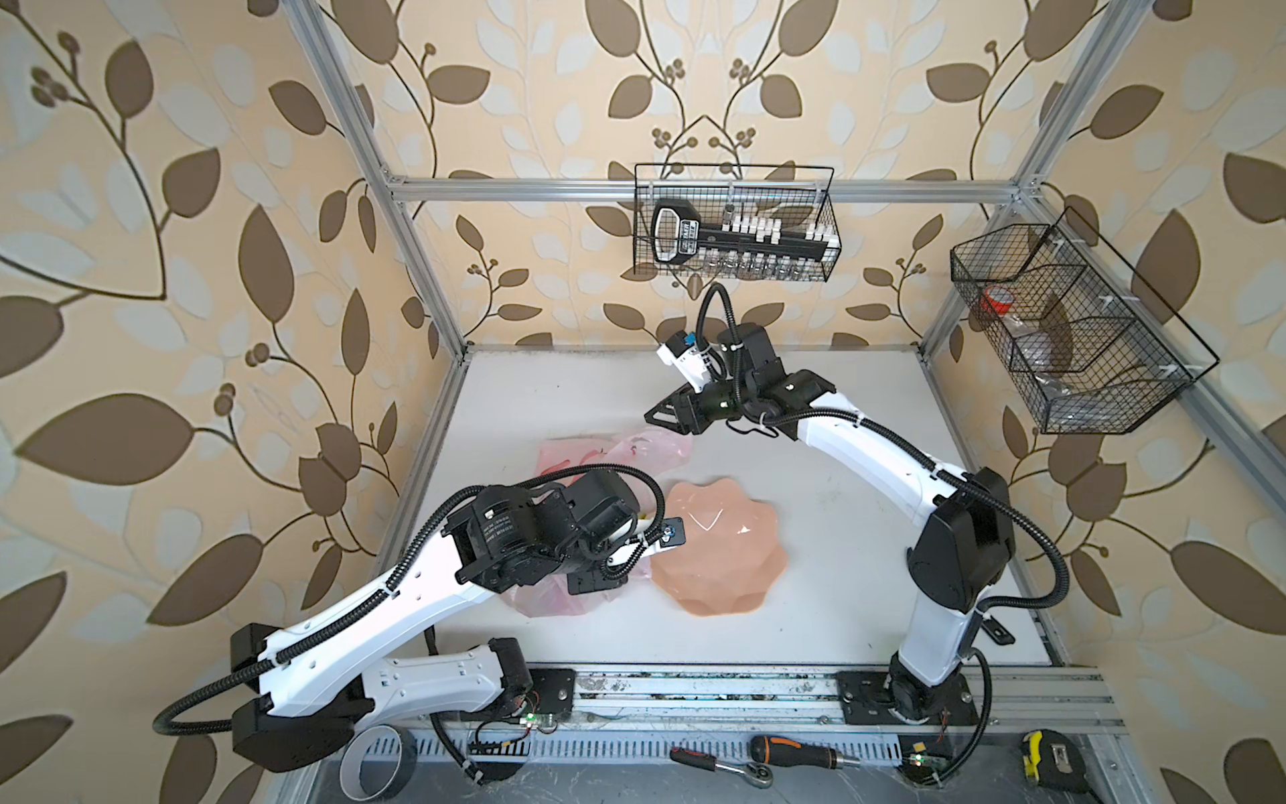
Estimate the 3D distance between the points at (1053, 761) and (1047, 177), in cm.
93.3
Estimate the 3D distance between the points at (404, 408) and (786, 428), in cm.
80.7
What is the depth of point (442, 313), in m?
1.16
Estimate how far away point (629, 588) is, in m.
0.86
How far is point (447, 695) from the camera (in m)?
0.56
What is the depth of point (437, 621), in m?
0.42
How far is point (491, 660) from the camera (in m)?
0.64
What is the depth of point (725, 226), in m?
0.84
